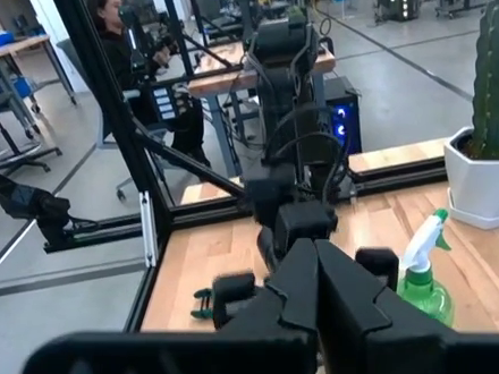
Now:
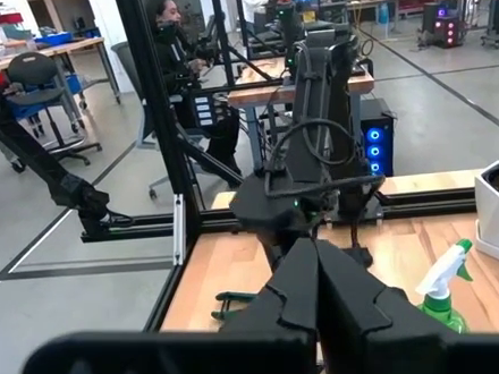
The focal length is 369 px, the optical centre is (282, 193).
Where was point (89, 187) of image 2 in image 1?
[46, 195]
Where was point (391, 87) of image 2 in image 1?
[353, 65]
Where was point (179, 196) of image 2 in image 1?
[145, 194]
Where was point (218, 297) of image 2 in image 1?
[196, 295]
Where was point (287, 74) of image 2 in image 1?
[247, 58]
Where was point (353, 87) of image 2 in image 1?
[315, 67]
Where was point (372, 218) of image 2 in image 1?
[346, 197]
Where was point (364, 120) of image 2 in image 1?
[329, 100]
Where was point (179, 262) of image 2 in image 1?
[152, 263]
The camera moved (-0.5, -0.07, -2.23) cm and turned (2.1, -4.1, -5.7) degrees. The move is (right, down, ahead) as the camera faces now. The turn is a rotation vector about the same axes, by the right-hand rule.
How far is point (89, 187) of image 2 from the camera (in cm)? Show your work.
Same point in image 1: (46, 195)
Lens distortion: small
Without the rotation = (46, 195) rotated by (-2.1, 4.1, 5.7) degrees = (82, 187)
Disparity in x = 82 − 89 = -7 px, too small to triangulate
Depth by eye ≈ 82.2 cm
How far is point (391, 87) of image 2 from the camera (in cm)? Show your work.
Same point in image 1: (353, 65)
Lens distortion: small
Without the rotation = (353, 65) rotated by (-2.1, 4.1, 5.7) degrees = (392, 87)
Disparity in x = 392 − 391 = 1 px, too small to triangulate
Depth by eye ≈ 467.5 cm
